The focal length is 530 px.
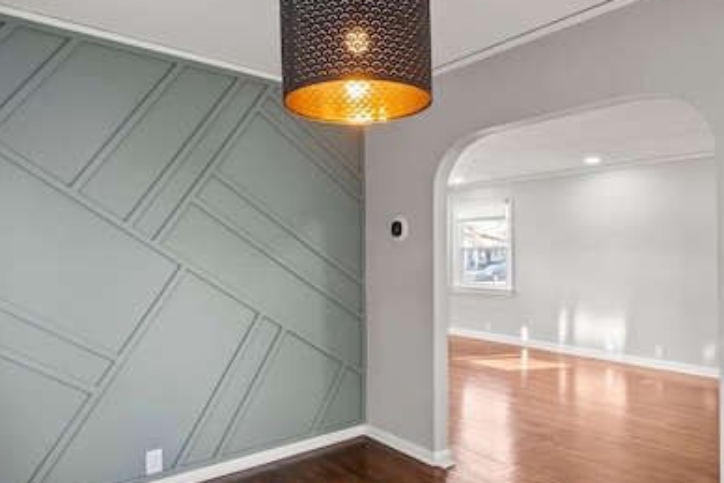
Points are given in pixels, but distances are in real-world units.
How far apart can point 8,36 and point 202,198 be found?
1.19 metres

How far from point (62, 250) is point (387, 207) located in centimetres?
200

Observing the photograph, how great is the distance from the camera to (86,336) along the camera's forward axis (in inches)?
112

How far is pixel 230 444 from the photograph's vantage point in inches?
130

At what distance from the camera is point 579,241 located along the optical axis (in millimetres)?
6991

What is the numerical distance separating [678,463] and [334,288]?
2.54m

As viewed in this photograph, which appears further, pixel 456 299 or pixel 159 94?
pixel 456 299

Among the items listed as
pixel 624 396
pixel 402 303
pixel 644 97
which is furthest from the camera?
pixel 624 396

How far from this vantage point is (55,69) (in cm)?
279

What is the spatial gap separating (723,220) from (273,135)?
2.57m

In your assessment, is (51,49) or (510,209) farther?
(510,209)

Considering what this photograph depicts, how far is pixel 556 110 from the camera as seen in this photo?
2770 millimetres

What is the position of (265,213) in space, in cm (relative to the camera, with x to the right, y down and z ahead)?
(-61, -18, 350)

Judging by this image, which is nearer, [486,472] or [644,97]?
[644,97]

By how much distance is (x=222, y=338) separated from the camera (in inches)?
129

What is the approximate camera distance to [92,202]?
2.87 metres

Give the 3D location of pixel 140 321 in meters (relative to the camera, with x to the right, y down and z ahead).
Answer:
(-1.21, 0.45, 3.00)

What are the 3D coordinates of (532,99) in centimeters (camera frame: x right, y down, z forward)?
(93, -77, 288)

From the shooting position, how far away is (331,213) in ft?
12.6

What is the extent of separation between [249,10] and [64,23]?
96 cm

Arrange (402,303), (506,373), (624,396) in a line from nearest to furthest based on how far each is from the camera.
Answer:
(402,303) → (624,396) → (506,373)

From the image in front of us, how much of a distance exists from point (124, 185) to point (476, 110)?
205 centimetres

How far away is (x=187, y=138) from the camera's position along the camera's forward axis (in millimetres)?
3192
